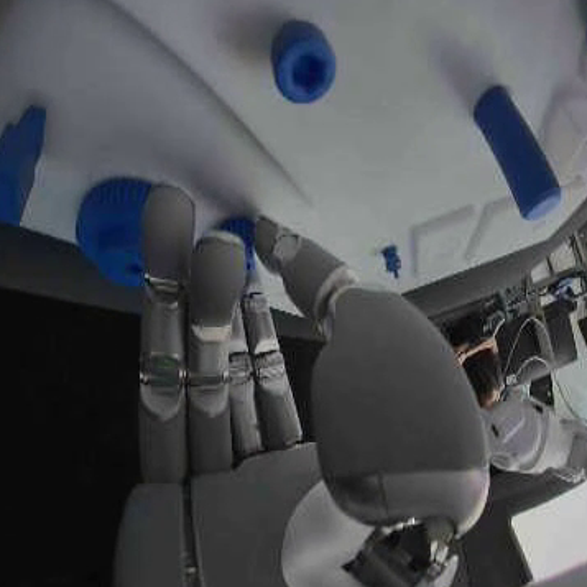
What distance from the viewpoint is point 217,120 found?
2.62 inches

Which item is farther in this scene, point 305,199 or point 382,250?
point 382,250

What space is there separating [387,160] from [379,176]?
0.01 m

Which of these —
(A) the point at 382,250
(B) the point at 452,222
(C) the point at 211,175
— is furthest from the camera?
(A) the point at 382,250

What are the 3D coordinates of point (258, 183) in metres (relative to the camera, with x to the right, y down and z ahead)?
(-0.016, -0.040, 0.097)

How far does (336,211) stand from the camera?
122mm

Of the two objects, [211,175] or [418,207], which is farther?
[418,207]

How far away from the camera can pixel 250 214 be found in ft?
0.38

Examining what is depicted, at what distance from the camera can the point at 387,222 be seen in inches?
5.53

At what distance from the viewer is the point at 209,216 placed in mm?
108

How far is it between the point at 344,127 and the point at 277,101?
2.6 cm

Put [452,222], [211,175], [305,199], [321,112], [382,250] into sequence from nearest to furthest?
[321,112] → [211,175] → [305,199] → [452,222] → [382,250]

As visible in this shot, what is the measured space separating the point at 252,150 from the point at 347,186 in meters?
0.05

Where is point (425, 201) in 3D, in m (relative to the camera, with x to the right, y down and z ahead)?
(0.081, -0.048, 0.121)

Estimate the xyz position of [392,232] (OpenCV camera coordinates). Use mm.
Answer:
(72, -37, 153)

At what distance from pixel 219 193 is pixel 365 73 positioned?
2.83 inches

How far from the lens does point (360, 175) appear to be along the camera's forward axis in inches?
3.76

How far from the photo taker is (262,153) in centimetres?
8.3

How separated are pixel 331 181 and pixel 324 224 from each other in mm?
36

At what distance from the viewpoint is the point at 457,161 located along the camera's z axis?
0.09 metres

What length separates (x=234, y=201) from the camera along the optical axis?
0.340ft

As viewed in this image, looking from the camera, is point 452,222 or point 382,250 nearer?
point 452,222

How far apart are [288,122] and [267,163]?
0.02 m
